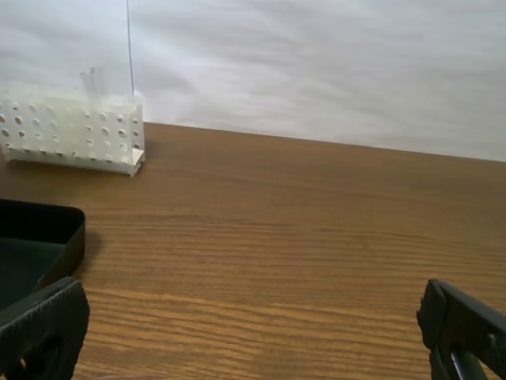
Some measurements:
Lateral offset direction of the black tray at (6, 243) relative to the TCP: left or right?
Left.
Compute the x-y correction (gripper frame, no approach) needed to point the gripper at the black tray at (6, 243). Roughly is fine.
Left: 10 inches; down: 5 inches.
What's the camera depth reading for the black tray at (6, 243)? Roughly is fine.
Roughly 13 inches.
